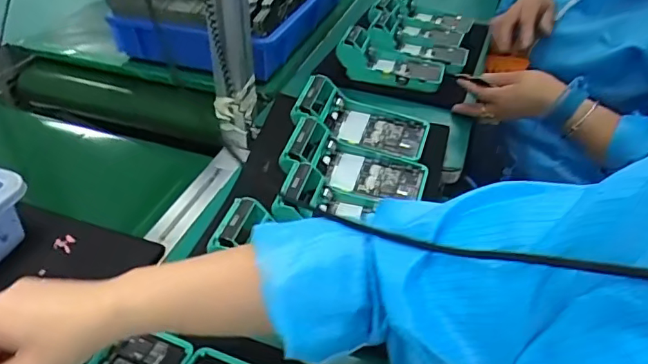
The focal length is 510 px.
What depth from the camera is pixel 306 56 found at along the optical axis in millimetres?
827

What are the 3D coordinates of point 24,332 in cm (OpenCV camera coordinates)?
(-20.2, 10.2, 34.5)

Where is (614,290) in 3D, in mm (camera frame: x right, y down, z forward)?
(135, 50, 237)

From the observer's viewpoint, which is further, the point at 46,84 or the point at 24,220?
the point at 46,84

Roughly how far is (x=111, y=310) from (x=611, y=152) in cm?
55.4

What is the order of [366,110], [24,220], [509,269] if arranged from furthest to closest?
[366,110]
[24,220]
[509,269]

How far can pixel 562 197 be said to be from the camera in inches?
12.16

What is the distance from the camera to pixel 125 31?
0.78m

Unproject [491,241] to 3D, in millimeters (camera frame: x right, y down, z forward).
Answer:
(101, 36, 308)

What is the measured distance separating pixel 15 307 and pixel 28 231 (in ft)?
0.82

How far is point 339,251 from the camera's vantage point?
0.36m

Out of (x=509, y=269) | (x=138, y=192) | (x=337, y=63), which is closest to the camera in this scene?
(x=509, y=269)

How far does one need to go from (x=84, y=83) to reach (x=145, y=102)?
0.13 meters

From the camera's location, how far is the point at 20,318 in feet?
1.13

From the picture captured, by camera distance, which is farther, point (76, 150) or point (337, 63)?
point (76, 150)

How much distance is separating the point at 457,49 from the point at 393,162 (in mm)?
287

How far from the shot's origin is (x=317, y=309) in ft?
1.14

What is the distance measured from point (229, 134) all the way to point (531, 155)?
45.1cm

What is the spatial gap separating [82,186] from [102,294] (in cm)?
66.3

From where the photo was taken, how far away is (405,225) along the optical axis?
0.35 m

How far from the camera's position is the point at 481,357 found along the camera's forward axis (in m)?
0.32

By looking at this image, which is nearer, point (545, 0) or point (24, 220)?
point (24, 220)

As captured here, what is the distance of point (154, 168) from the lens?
3.071ft
